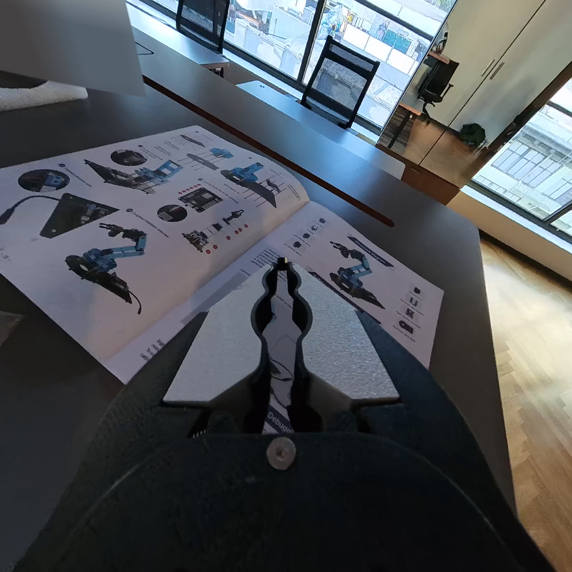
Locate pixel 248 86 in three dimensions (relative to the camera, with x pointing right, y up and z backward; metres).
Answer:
(-0.247, 1.332, -1.600)

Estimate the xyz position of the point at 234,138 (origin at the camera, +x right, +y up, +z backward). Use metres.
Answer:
(-0.079, 0.225, -0.367)

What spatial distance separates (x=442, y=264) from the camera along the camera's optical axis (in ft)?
1.116

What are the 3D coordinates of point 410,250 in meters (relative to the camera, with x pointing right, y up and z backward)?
(0.175, 0.049, -0.337)

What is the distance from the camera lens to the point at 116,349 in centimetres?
15.9

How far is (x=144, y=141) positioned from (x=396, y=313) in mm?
359

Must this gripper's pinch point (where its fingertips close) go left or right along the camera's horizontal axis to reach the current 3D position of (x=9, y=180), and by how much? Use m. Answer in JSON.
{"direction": "left", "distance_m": 0.237}

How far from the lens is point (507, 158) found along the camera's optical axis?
2599mm

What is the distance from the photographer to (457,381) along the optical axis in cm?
23.1

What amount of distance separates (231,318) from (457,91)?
2.979 metres

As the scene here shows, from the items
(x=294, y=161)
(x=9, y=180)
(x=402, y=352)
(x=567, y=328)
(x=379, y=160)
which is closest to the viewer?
(x=402, y=352)

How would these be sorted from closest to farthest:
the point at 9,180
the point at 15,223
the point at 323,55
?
the point at 15,223 < the point at 9,180 < the point at 323,55

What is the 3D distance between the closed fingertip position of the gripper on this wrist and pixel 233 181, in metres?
0.178

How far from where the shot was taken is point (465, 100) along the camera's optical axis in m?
2.065

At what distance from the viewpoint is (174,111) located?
1.170ft

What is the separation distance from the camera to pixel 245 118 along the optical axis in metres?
0.417

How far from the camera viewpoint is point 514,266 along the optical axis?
9.021ft

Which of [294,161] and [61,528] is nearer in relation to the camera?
[61,528]

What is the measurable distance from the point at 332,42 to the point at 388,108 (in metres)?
1.314

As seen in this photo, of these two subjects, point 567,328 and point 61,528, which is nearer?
point 61,528

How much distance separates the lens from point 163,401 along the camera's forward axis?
6.4 centimetres

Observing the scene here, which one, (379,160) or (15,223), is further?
(379,160)

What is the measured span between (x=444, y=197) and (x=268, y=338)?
2958 mm

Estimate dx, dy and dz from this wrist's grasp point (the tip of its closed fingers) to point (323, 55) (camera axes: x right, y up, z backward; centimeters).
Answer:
(29.0, 173.6, -166.9)

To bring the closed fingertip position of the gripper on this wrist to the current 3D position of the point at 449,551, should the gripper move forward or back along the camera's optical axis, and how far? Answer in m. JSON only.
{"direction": "back", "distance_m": 0.115}

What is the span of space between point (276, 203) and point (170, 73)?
370 millimetres

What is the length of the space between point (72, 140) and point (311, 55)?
3518 mm
